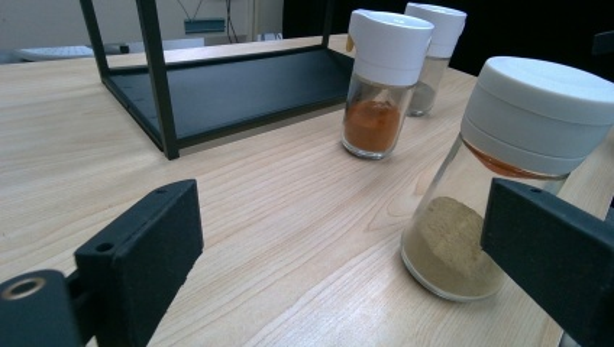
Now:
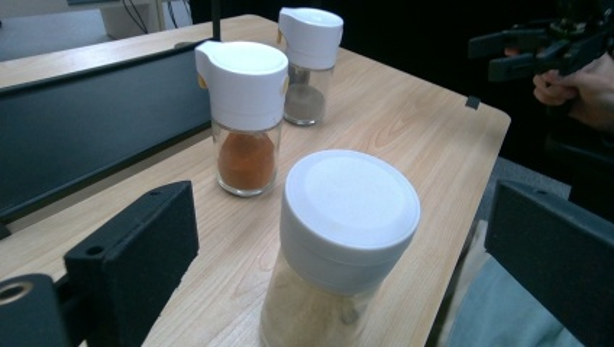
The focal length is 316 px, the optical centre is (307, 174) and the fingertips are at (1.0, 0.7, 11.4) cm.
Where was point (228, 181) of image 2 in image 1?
[354, 141]
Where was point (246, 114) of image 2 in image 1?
[392, 68]
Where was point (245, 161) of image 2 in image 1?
[374, 122]
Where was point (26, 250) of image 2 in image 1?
[191, 170]
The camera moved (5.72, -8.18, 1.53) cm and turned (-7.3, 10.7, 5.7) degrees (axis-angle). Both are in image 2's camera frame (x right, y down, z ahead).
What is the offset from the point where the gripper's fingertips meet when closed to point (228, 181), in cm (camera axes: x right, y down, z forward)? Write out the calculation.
In image 1: (354, 141)
Lens distortion: small
Without the rotation = (354, 141) rotated by (7.3, -10.7, -5.7) degrees = (289, 98)
Disparity in y = 98 - 181 = -83 px
Pixels from centre = 98 - 174 = -76 px
Depth = (focal length * move down - pixels from centre * move ahead) / disparity = (316 * (-8.18) - (-76) * 1.53) / (-83) = (-2584.88 - (-116.28)) / (-83) = -2468.6 / (-83) = 29.7 cm
Right of the camera = (x - centre x) * depth / focal length = (228 - 307) * 29.7 / 316 = -7.4 cm
Down from the camera = (y - centre y) * depth / focal length = (181 - 174) * 29.7 / 316 = 0.7 cm
From the fingertips = (right, down, depth) - fingertips = (-7.4, 0.7, 29.7) - (1.0, 0.7, 11.4) = (-8.4, 0.0, 18.3) cm
Between the fingers? no
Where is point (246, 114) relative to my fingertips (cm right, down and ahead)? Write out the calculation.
In image 1: (392, 68)
Lens distortion: small
Without the rotation = (392, 68) rotated by (7.3, -10.7, -5.7) degrees = (321, 20)
Disparity in y = 20 - 114 = -94 px
Pixels from centre = 20 - 174 = -154 px
Depth = (focal length * move down - pixels from centre * move ahead) / disparity = (316 * (-8.18) - (-154) * 1.53) / (-94) = (-2584.88 - (-235.62)) / (-94) = -2349.26 / (-94) = 25.0 cm
Right of the camera = (x - centre x) * depth / focal length = (246 - 307) * 25.0 / 316 = -4.8 cm
Down from the camera = (y - centre y) * depth / focal length = (114 - 174) * 25.0 / 316 = -4.7 cm
From the fingertips = (right, down, depth) - fingertips = (-4.8, -4.7, 25.0) - (1.0, 0.7, 11.4) = (-5.8, -5.4, 13.6) cm
Between the fingers? no
